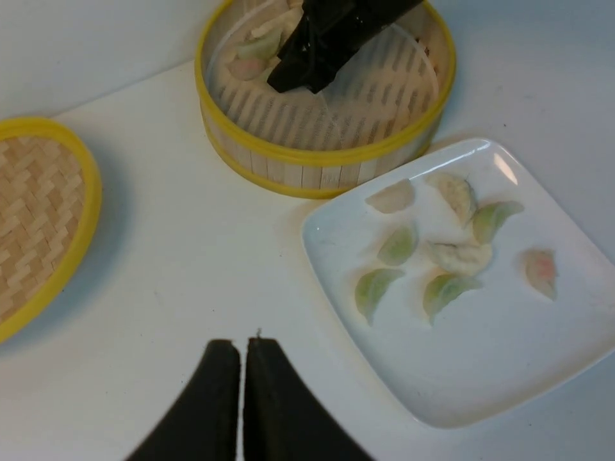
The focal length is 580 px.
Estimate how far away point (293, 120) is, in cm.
58.4
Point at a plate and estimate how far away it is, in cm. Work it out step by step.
Position in the image: (510, 343)
Opposite edges: (398, 168), (543, 392)
Apparent size = √((543 - 398)² + (392 - 168)²) = 267 px
Physical size ≈ 22.9 cm
Distance from the camera = focal length · physical size / apparent size = 580 · 22.9 / 267 = 49.7 cm
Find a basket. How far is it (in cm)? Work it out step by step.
Position in the image: (305, 151)
Opposite edges: (199, 97), (446, 101)
Apparent size = √((446 - 199)² + (101 - 97)²) = 247 px
Physical size ≈ 23.1 cm
Distance from the camera = focal length · physical size / apparent size = 580 · 23.1 / 247 = 54.2 cm
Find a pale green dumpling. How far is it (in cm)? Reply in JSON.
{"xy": [373, 283], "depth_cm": 51.0}
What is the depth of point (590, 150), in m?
0.58
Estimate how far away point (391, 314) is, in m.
0.50
